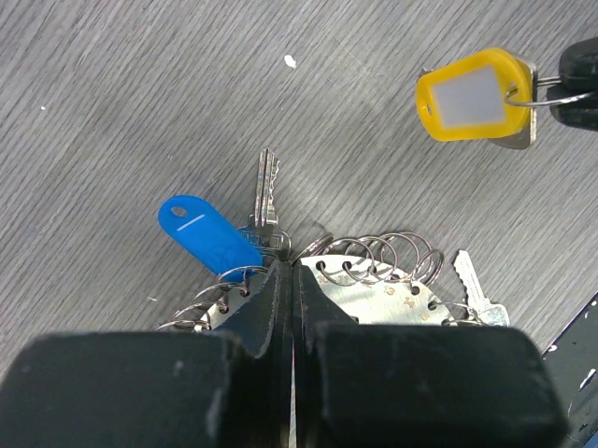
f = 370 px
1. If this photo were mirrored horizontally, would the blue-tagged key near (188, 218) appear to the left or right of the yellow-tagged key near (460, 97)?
Right.
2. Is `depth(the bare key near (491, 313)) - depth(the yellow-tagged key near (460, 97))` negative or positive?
Positive.
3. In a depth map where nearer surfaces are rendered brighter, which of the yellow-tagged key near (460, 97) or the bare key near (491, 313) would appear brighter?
The yellow-tagged key.
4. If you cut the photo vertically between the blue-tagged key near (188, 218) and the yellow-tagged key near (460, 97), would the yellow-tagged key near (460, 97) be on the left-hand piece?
No.
